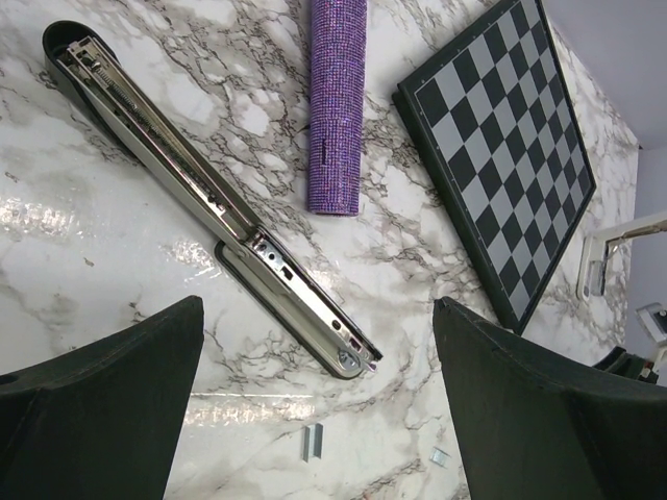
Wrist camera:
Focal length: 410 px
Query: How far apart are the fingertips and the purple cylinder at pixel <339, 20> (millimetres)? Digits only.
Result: 229
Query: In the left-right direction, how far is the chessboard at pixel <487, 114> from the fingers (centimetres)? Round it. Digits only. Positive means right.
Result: +17
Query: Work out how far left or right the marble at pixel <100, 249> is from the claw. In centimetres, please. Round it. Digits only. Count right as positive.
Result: -12
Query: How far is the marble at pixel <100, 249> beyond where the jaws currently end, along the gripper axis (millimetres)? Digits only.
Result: 65
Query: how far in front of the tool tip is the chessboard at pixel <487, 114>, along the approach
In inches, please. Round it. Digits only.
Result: 12
